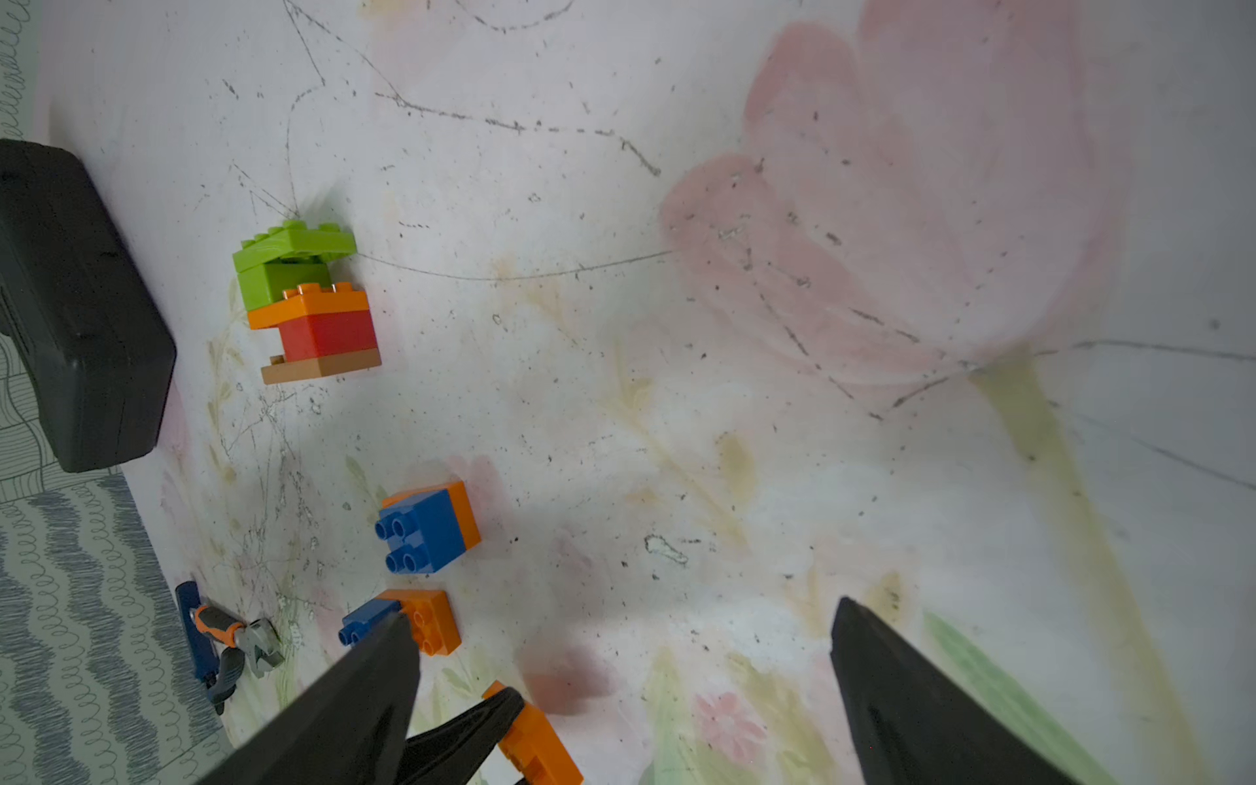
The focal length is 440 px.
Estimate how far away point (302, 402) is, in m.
0.297
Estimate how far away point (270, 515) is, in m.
0.360
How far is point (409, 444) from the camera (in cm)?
24.5
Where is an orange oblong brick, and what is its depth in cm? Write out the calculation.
Location: (425, 603)
Endpoints: (405, 589), (456, 649)
Span in pixels = √((456 - 405)² + (649 - 589)²) = 79 px
Real span ≈ 4.5 cm
Distance from the camera = focal length × real span / span in pixels = 440 × 4.5 / 79 = 25.1 cm
